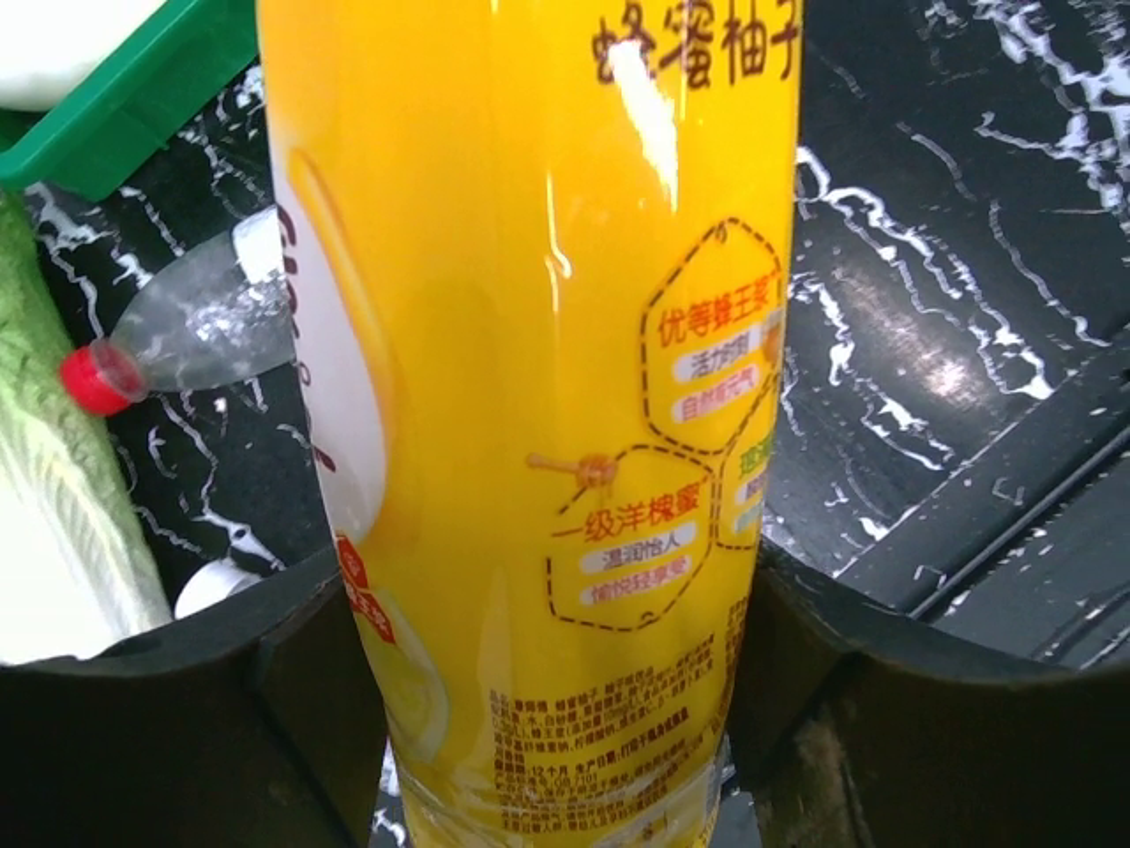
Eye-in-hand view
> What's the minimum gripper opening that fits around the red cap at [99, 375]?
That'd be about 3 centimetres.
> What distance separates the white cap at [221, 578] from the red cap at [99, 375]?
It's about 11 centimetres.
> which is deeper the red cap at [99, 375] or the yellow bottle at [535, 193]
It would be the red cap.
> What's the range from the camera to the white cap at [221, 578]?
About 29 centimetres.
